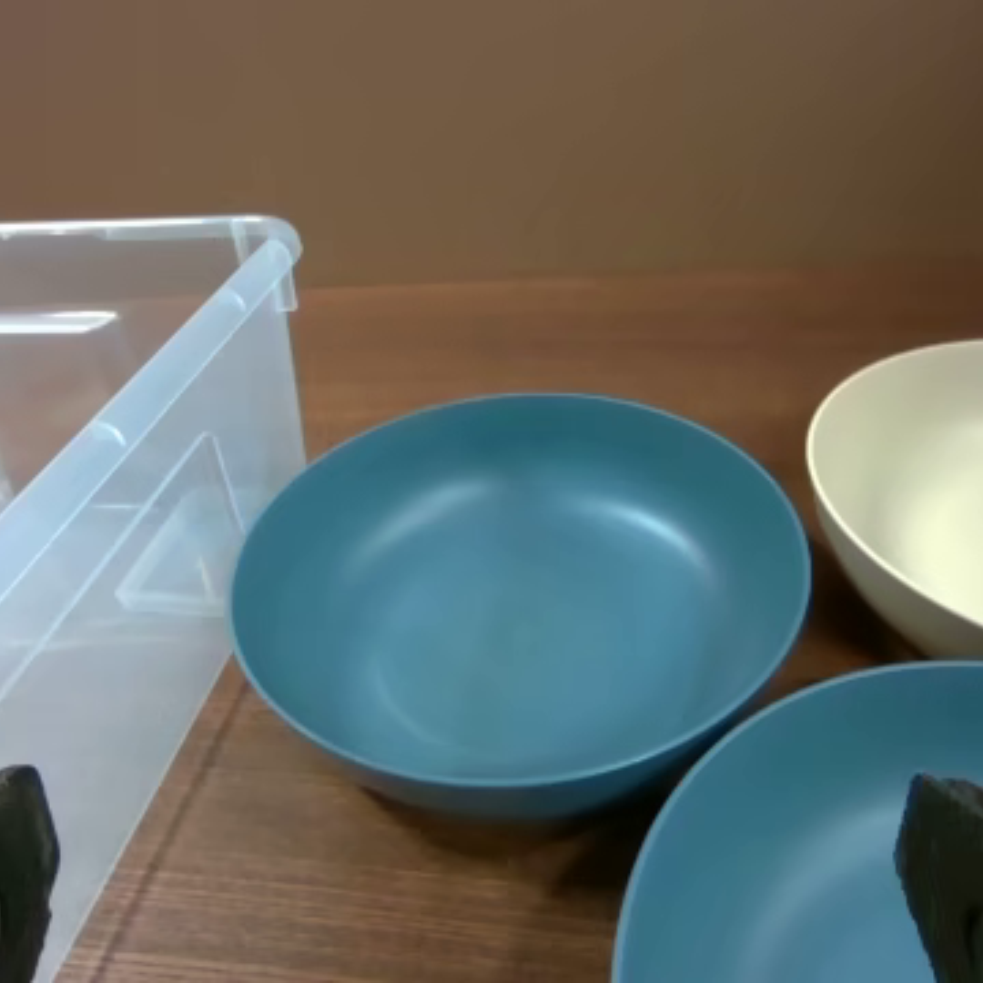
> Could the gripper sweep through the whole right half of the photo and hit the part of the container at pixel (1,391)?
no
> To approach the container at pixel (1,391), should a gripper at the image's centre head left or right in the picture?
left
